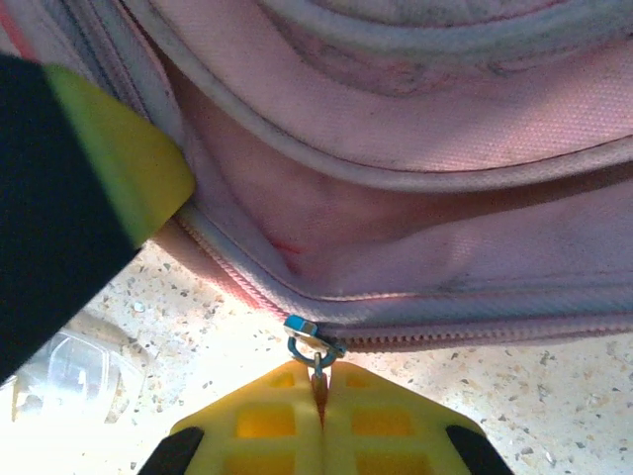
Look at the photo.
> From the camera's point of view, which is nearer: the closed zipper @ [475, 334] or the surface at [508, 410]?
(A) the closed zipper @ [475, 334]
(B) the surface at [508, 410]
A
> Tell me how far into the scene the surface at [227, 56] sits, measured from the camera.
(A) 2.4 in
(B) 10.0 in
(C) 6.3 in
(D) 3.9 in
D
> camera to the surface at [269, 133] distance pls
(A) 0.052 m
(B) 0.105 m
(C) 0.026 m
B
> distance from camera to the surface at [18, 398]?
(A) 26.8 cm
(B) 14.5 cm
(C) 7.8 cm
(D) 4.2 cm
B
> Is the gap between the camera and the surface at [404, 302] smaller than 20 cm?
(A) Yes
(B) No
A
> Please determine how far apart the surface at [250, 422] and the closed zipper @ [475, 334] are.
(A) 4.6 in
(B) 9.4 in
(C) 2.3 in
C
